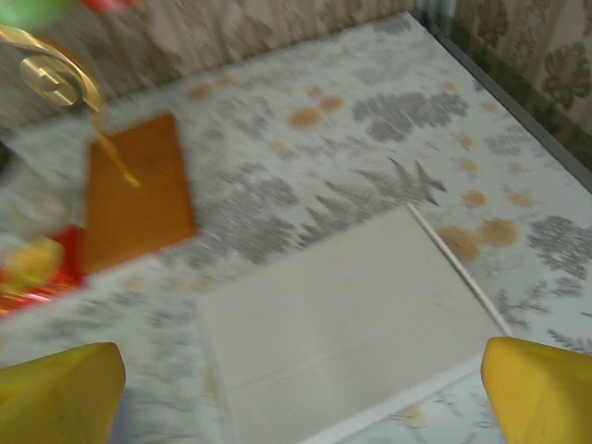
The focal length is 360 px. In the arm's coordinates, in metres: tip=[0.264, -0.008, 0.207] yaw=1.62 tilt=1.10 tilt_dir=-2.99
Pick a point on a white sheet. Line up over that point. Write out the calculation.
White sheet: pixel (351, 314)
Spot straight below the gripper: (359, 443)
Offset right in the image ≈ 0.007 m, ignoring height (the point only appears left of the landing spot because of the viewpoint)
Offset up in the image ≈ 0.077 m
Image right, in the arm's axes = (cos(yaw), sin(yaw)) = (cos(1.62), sin(1.62)) = (-0.049, 0.999)
Image up, in the arm's axes = (-sin(yaw), cos(yaw)) = (-0.999, -0.049)
Move = offset right · image right + offset up · image up = 0.007 · (-0.049, 0.999) + 0.077 · (-0.999, -0.049) = (-0.077, 0.003) m
Target = tip + move = (0.264, -0.008) + (-0.077, 0.003) = (0.187, -0.005) m
Length of the move = √((-0.077)² + 0.003²) = 0.077 m
Lined up already (within 0.02 m)? 0.077 ≥ 0.02, so no
